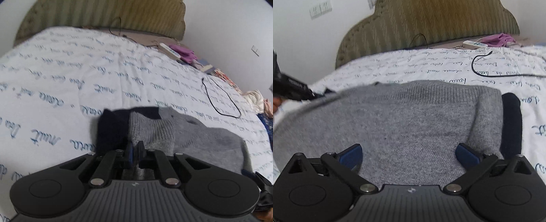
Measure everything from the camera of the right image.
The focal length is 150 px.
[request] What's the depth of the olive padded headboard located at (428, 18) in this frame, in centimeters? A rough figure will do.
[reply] Estimated at 99 cm.
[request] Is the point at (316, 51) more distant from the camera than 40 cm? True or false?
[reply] True.
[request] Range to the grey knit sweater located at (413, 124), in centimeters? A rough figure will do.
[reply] 19 cm.
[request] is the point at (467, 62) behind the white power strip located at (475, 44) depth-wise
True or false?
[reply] False.
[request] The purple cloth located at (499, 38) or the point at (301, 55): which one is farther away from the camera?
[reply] Probably the point at (301, 55).
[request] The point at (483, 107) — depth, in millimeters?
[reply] Approximately 154 mm.
